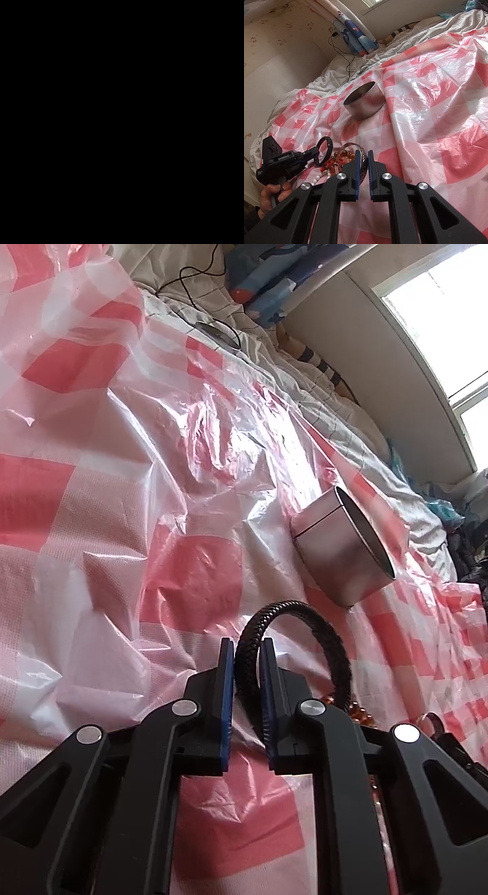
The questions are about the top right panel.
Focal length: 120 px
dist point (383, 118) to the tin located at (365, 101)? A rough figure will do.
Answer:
6 cm.
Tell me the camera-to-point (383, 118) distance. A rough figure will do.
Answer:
22 cm.
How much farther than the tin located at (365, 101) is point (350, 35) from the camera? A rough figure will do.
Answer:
54 cm.
